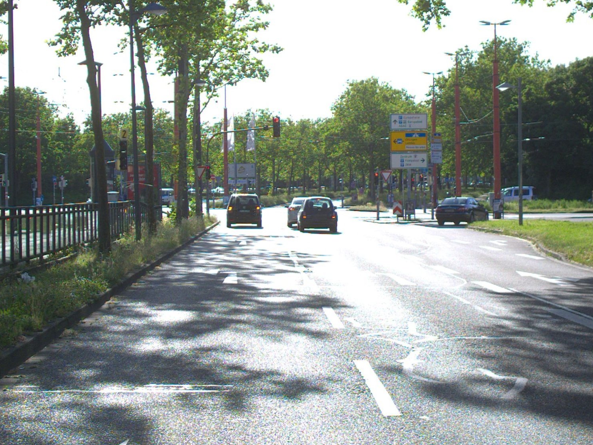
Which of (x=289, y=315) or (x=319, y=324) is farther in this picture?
(x=289, y=315)

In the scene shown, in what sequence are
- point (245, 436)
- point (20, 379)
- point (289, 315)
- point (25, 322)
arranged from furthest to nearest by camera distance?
point (289, 315)
point (25, 322)
point (20, 379)
point (245, 436)

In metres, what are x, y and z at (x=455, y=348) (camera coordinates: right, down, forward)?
(1.61, 1.27, 13.82)

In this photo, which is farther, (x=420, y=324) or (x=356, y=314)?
(x=356, y=314)

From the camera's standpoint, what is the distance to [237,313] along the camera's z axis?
17.6m

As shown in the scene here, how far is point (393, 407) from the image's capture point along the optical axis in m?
9.90

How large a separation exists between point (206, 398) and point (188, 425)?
3.90 ft

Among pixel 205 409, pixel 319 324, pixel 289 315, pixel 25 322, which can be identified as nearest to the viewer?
pixel 205 409

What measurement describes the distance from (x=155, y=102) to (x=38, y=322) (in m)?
25.8

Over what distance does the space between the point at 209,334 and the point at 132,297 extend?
4.93 metres

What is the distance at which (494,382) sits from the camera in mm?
11235

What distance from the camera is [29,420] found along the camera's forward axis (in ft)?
30.0

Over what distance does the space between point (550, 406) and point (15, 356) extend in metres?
4.60

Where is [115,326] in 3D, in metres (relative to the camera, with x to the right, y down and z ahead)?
(-2.10, 1.20, 15.79)

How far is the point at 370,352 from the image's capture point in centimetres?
1333

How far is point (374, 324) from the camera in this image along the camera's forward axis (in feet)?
53.2

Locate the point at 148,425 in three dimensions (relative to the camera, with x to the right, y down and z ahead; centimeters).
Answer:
(-99, 136, 915)

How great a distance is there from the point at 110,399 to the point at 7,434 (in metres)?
1.72

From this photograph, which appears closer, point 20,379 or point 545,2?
point 20,379

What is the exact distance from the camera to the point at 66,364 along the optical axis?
12.2 metres

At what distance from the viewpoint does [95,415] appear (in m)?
9.58

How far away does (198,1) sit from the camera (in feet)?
126

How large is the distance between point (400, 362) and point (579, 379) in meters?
1.80
